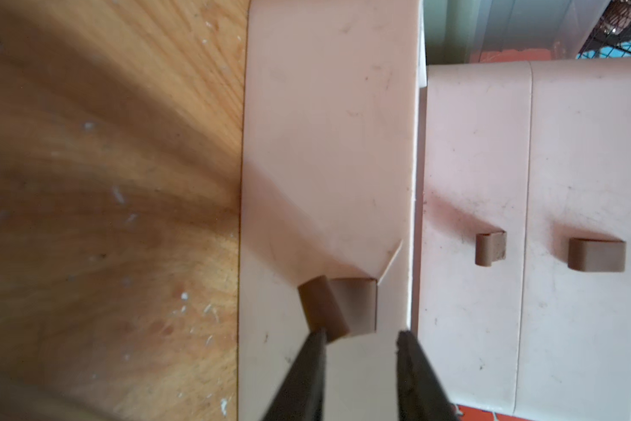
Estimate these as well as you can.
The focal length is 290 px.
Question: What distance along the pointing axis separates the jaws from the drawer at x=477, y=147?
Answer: ~14.8 cm

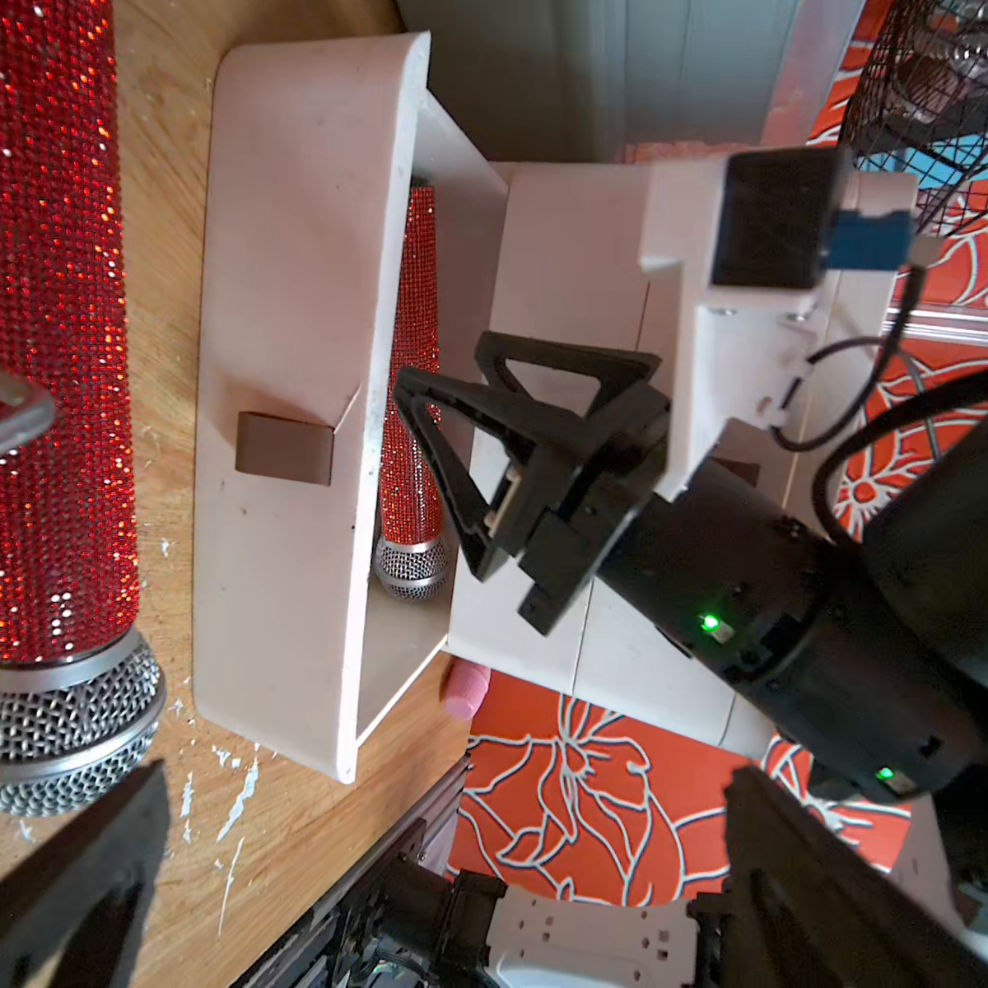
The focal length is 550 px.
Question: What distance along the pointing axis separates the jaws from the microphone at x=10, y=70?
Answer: ~8.1 cm

